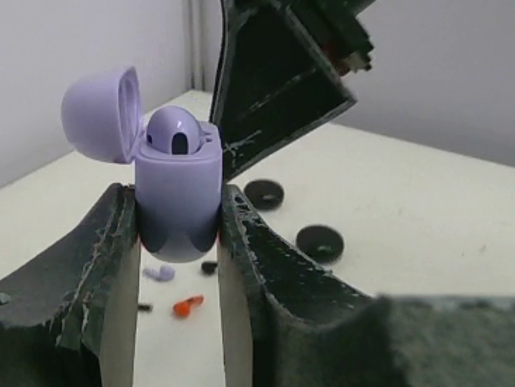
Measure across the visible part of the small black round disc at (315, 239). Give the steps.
True span ≈ 4.6 cm
Edges: (301, 231), (340, 254)
Span in the image = √((340 - 301)² + (254 - 231)²) = 45 px
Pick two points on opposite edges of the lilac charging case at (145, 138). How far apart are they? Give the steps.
True span ≈ 4.6 cm
Edges: (101, 75), (215, 237)
Span in the image = √((215 - 101)² + (237 - 75)²) = 198 px
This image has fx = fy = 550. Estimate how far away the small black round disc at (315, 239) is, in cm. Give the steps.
Depth = focal length · true span / span in the image = 550 · 4.6 / 45 = 56.2 cm
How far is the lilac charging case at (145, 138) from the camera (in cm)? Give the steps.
Depth = focal length · true span / span in the image = 550 · 4.6 / 198 = 12.8 cm
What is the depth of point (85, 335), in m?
0.070
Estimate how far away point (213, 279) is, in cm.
54.9
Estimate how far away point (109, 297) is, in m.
0.087
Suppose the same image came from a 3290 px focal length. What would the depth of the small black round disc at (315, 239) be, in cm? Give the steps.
Depth = focal length · true span / span in the image = 3290 · 4.6 / 45 = 336.3 cm
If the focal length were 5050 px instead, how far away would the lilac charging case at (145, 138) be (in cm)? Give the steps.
Depth = focal length · true span / span in the image = 5050 · 4.6 / 198 = 117.3 cm
